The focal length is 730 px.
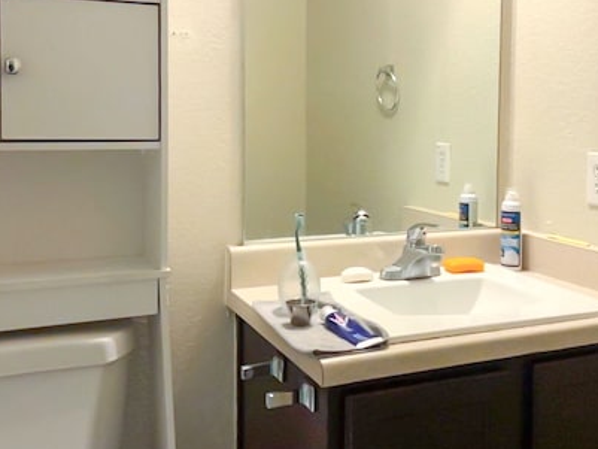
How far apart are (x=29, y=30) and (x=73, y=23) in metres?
0.07

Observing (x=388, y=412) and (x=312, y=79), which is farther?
(x=312, y=79)

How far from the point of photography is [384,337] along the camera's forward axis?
117 centimetres

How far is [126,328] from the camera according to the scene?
1.42 metres

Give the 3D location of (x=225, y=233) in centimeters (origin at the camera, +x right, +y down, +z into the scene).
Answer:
(-16, 2, 161)

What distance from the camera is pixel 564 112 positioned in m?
1.58

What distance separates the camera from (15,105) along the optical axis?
1260mm

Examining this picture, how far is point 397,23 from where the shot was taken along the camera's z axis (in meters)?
1.81

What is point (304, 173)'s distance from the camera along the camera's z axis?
1678mm

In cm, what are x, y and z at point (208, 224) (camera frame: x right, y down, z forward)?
(-19, 0, 159)

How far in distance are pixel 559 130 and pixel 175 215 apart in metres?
0.87

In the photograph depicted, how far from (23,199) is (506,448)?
1006mm

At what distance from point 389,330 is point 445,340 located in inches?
3.7

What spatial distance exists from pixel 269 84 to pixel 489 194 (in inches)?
24.4

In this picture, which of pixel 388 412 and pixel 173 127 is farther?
pixel 173 127

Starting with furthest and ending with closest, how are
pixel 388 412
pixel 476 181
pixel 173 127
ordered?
pixel 476 181, pixel 173 127, pixel 388 412

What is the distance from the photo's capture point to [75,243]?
151cm

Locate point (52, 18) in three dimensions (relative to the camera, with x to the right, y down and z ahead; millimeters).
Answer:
(-413, -348, 1267)

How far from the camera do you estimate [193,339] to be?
1.61 meters

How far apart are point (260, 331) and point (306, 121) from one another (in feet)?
1.75

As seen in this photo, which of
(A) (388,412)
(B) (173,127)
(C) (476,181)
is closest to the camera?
(A) (388,412)

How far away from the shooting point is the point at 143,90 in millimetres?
1333

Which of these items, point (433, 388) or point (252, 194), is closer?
point (433, 388)
